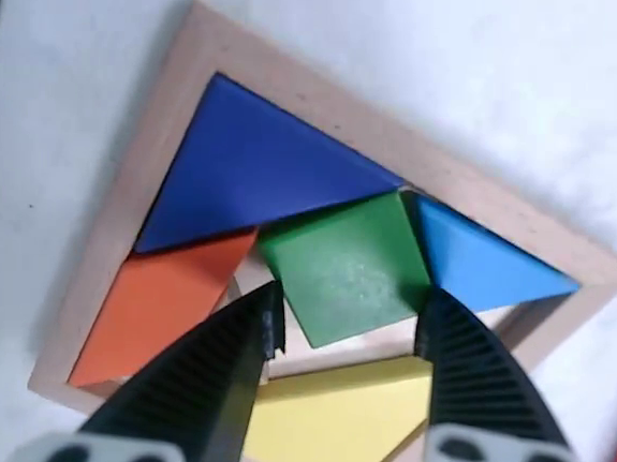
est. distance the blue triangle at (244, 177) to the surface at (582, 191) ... 82mm.
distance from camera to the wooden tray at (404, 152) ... 111mm.
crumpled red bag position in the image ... Not in view.
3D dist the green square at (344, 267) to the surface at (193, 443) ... 60mm.
